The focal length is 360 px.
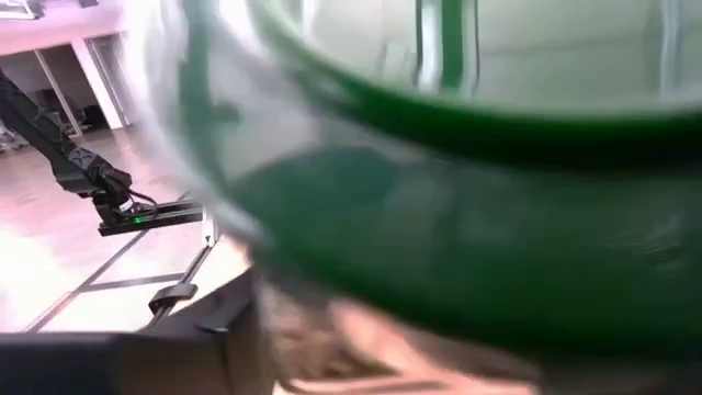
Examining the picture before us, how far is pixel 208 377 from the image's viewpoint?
49 mm

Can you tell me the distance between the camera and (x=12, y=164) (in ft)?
15.562

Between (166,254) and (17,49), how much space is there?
3555 mm

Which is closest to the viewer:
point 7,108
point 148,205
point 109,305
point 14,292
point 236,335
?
point 236,335

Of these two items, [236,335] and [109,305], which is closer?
[236,335]

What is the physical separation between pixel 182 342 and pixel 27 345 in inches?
0.58

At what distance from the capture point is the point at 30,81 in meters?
4.119

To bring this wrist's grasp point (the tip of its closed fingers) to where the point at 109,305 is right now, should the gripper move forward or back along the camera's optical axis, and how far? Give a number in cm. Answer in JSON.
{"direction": "forward", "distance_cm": 183.8}

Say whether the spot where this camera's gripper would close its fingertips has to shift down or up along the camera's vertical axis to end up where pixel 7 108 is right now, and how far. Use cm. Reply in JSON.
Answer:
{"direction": "up", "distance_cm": 16.3}

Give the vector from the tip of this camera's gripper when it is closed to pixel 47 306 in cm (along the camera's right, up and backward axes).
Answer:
(-178.8, -60.8, -194.0)

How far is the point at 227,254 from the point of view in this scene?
1.838ft

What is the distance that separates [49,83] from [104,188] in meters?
4.930

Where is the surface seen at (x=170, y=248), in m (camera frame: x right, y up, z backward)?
(-1.254, -0.340, -2.433)

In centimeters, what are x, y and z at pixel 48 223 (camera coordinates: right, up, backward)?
(-282.8, -22.6, -327.1)

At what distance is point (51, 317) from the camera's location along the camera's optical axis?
195.0 cm

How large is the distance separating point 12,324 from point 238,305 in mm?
2736

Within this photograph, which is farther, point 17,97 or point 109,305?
point 109,305

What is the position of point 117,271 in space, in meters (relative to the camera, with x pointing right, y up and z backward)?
(-1.522, -0.470, -2.282)

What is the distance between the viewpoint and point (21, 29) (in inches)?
152.24

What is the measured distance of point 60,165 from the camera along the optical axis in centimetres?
61.9

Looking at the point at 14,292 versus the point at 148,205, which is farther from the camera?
the point at 14,292

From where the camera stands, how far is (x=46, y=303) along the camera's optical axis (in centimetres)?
207.5

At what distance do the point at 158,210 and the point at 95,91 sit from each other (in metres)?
4.716

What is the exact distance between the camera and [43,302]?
2.095 m

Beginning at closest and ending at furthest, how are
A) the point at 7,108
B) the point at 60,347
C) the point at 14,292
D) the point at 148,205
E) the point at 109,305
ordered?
the point at 60,347 → the point at 7,108 → the point at 148,205 → the point at 109,305 → the point at 14,292

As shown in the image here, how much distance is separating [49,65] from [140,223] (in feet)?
16.186

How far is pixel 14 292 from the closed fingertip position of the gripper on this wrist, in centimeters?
311.0
